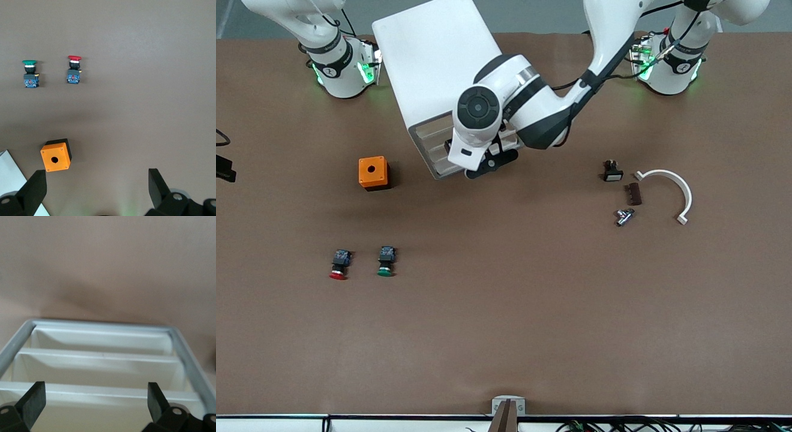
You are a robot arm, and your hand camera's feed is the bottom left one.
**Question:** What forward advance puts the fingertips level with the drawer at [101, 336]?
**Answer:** About 162 mm, forward only.

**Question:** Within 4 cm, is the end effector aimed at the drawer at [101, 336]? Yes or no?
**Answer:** Yes

